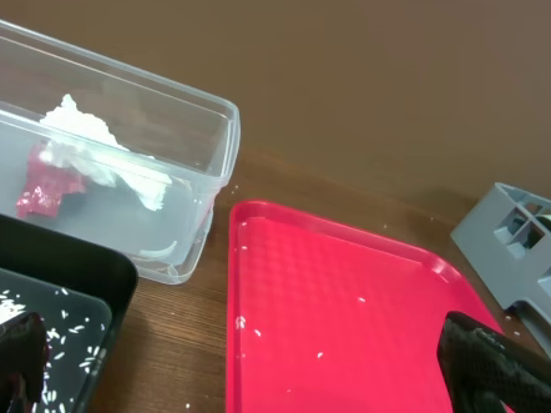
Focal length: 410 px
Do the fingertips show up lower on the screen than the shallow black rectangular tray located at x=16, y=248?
Yep.
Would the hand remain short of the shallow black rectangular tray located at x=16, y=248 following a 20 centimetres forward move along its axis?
nope
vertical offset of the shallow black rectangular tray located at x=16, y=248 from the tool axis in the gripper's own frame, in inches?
Go 3.5 inches down.
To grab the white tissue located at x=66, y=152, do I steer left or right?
Should be left.
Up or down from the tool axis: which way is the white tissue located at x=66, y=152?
Shift down.
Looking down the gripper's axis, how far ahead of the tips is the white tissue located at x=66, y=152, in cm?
About 19.1 centimetres along the axis.
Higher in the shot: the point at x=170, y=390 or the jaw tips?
In the shot, the jaw tips appear higher than the point at x=170, y=390.
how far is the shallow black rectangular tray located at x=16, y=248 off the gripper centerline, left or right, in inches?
About 6.3 inches to the left, I think.
